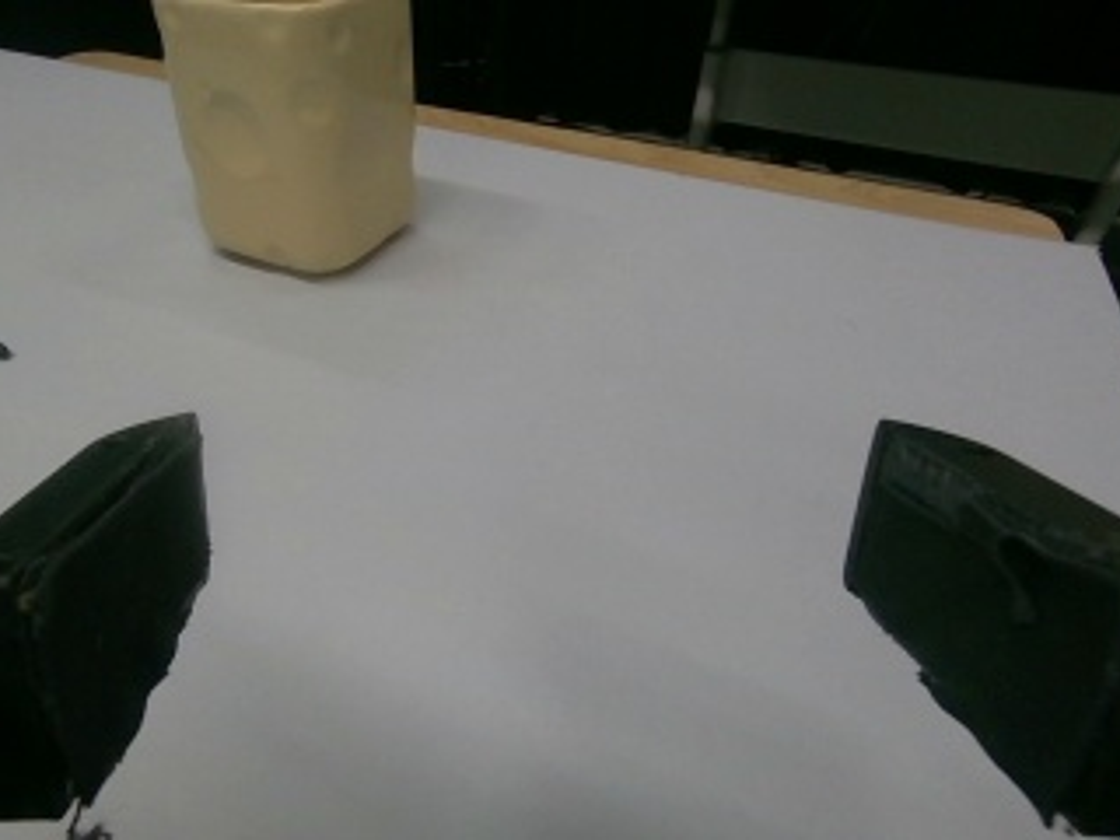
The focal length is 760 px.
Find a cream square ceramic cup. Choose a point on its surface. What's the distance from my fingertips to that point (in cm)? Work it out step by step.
Where the fingertips would meet: at (510, 463), depth ~ 11.2 cm
Cream square ceramic cup: at (288, 68), depth ~ 27.6 cm
Ahead = object depth - fingertip depth = 27.6 - 11.2 = 16.4 cm
Right of the fingertips ~ -6.8 cm
Down from the fingertips ~ -13.4 cm
Distance = sqrt(ahead**2 + right**2 + down**2) = sqrt(16.4**2 + (-6.8)**2 + (-13.4)**2) = 22.2 cm
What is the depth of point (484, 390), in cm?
27.7
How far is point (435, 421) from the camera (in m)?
0.263
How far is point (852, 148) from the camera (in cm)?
159.5
